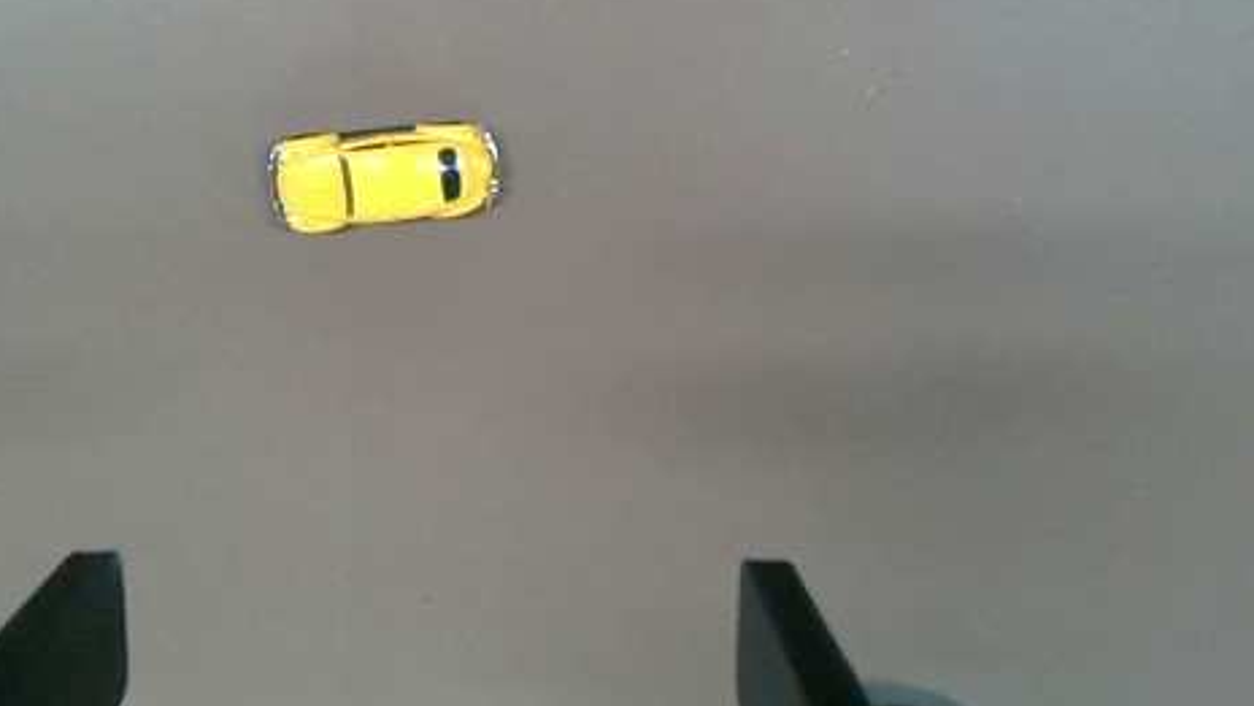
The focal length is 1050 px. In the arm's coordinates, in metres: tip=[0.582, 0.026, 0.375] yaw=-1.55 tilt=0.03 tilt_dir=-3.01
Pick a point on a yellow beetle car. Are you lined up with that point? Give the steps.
Yellow beetle car: at (404, 171)
Spot straight below the gripper: (478, 211)
Offset right in the picture ≈ -0.033 m
Offset up in the picture ≈ 0.026 m
Picture right, in the arm's axes = (cos(yaw), sin(yaw)) = (cos(-1.55), sin(-1.55)) = (0.021, -1.000)
Picture up, in the arm's axes = (-sin(yaw), cos(yaw)) = (1.000, 0.021)
Move = offset right × picture right + offset up × picture up = -0.033 × (0.021, -1.000) + 0.026 × (1.000, 0.021) = (0.025, 0.034) m
Goal = tip + move = (0.582, 0.026) + (0.025, 0.034) = (0.607, 0.060) m
Length of the move = √(0.025² + 0.034²) = 0.042 m
Lined up (within 0.02 m)? 0.042 ≥ 0.02, so no
